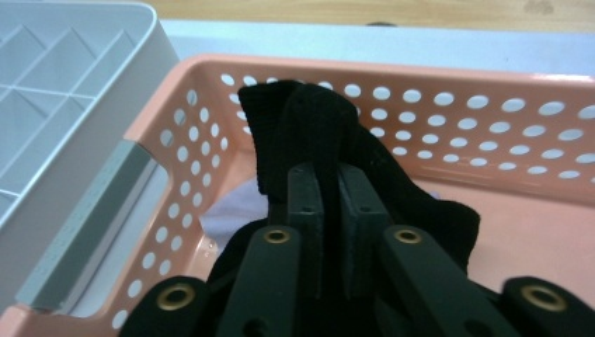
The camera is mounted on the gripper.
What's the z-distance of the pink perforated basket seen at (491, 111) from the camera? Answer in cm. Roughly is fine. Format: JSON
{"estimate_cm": 15}
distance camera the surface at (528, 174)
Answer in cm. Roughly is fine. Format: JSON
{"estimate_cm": 17}
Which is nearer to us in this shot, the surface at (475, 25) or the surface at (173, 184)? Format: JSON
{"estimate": "surface at (173, 184)"}
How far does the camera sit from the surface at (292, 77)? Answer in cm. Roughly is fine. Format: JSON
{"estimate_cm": 17}
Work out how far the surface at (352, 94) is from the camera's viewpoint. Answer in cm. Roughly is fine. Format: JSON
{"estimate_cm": 16}
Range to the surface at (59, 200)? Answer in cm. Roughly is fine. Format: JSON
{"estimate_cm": 17}
